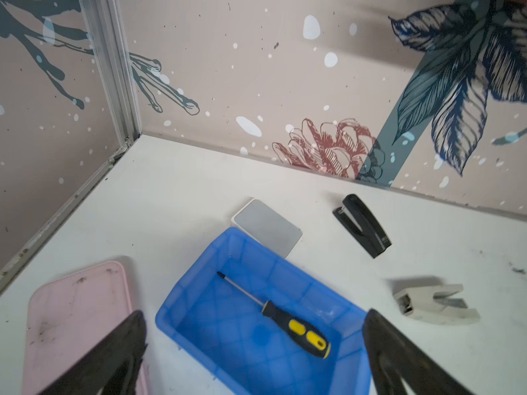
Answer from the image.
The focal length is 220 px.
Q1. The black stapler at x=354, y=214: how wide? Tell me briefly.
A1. It's about 0.048 m across.

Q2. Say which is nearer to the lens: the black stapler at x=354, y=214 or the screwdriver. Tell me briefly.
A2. The closer one is the screwdriver.

